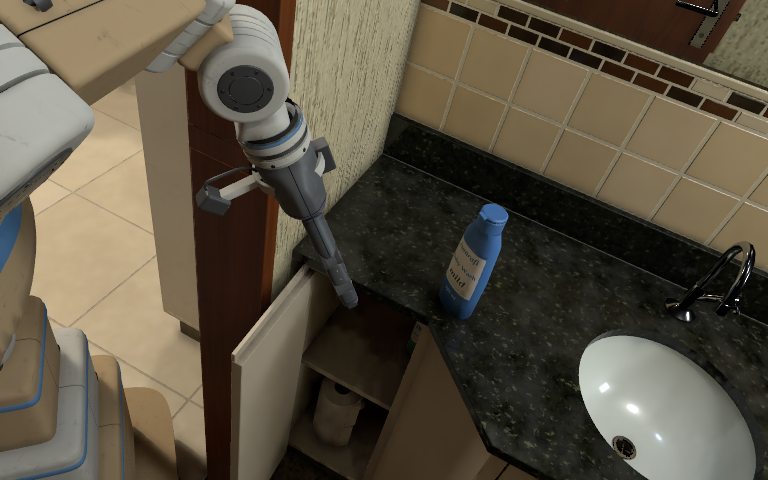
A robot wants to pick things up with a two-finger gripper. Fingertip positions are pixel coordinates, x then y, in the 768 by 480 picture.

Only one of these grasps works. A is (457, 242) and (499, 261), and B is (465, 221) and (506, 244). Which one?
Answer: B

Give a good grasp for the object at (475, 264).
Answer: [[466, 223], [507, 240]]

